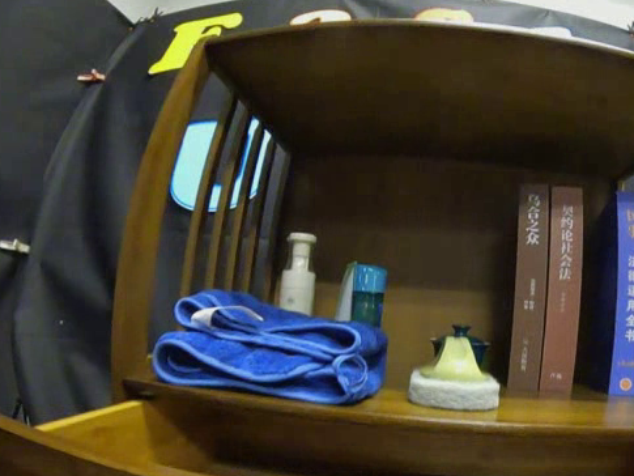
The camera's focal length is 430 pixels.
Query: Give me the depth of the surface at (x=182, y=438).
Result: Around 0.337 meters.
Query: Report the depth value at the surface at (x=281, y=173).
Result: Around 0.694 meters.
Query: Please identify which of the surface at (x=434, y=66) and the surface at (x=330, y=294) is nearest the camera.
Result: The surface at (x=434, y=66).
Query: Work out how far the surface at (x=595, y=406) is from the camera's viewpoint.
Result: Around 0.287 meters.
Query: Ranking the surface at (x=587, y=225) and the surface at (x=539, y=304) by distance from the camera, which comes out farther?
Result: The surface at (x=587, y=225).
